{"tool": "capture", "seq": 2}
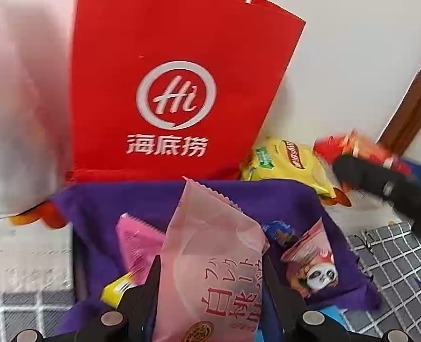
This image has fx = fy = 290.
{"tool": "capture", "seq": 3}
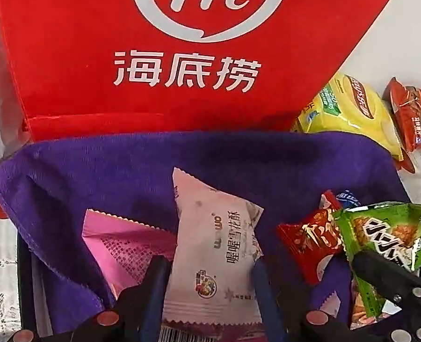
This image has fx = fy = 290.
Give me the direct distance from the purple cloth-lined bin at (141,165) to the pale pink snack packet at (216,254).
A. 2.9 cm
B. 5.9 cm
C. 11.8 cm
C
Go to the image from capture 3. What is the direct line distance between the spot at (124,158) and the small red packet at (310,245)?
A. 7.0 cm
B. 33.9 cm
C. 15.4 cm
C
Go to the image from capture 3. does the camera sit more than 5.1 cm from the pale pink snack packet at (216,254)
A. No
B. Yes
B
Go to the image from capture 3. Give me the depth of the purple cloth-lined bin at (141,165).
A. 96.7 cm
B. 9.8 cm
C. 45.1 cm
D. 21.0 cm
D
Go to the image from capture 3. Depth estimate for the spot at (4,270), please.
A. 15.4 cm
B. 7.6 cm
A
